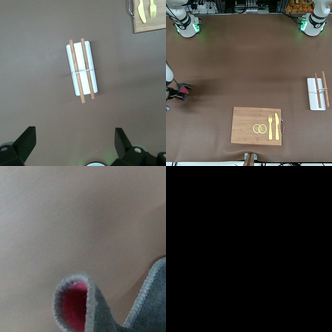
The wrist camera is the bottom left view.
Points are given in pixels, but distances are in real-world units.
Let me check the distance from point [67, 178] to point [2, 187]. A rough figure will do. Tell me briefly.
My estimate is 2 inches.
From where this photo was taken, how far away is point [88, 197]? A rough figure will do. Tell me briefly.
Close to 8 inches.
Estimate the distance between the camera and point [105, 234]. A rough figure will do. Tell me briefly.
Roughly 8 inches.
I want to know how far point [12, 215] is from the camera. A rough figure will do. Tell me briefly.
Around 8 inches.
